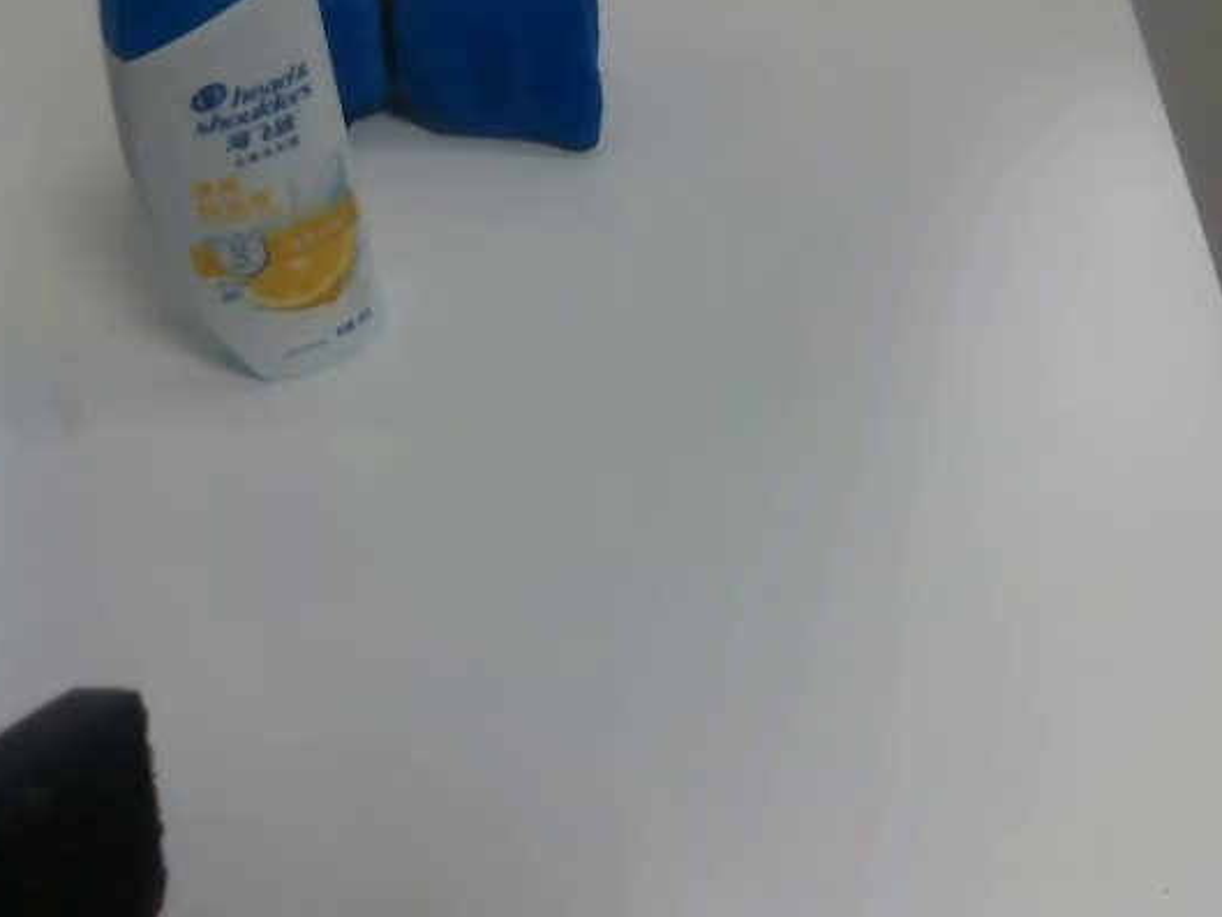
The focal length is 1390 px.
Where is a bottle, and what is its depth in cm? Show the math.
Location: (232, 130)
Edges: (124, 144), (339, 100)
Span in the image = sqrt((339 - 124)^2 + (144 - 100)^2) = 219 px
Actual span: about 5.6 cm
Depth = focal length * actual span / span in the image = 1390 * 5.6 / 219 = 35.5 cm
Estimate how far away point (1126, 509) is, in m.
0.436
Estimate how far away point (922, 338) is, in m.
0.475
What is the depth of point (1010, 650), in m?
0.405
